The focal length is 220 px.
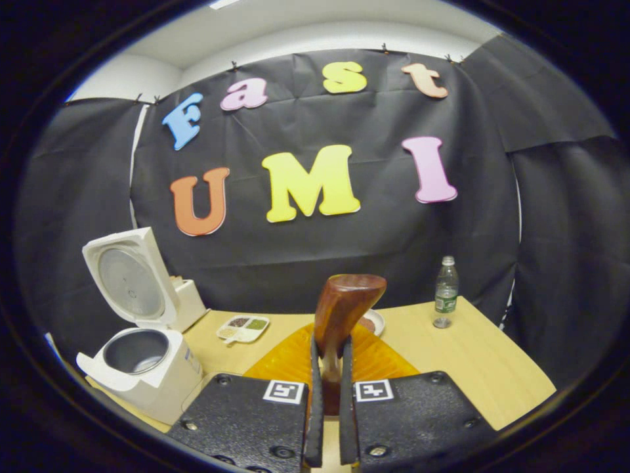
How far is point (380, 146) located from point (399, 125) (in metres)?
0.14

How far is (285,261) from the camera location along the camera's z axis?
0.78 metres

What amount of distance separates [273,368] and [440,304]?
529mm

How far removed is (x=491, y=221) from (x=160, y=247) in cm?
149.9

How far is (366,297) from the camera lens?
0.278 feet

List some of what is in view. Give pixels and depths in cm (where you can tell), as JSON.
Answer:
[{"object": "cooker", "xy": [146, 364]}, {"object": "wooden spoon", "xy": [342, 308], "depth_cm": 8.7}]

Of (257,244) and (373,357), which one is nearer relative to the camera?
(373,357)

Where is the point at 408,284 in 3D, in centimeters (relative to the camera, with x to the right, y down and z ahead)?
(36.4, 21.4, 73.9)

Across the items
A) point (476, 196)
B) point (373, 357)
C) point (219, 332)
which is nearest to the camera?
point (373, 357)

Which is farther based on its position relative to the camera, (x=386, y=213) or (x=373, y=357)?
(x=386, y=213)

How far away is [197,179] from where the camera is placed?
76.7cm

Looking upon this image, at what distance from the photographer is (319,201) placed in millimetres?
754

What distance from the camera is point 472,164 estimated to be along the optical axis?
63.2cm

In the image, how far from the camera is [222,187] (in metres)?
0.77

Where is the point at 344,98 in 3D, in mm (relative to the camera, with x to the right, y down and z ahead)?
(111, -649, 678)

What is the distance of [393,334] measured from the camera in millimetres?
500

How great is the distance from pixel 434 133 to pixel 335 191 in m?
0.50

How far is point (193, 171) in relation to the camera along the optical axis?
2.500ft
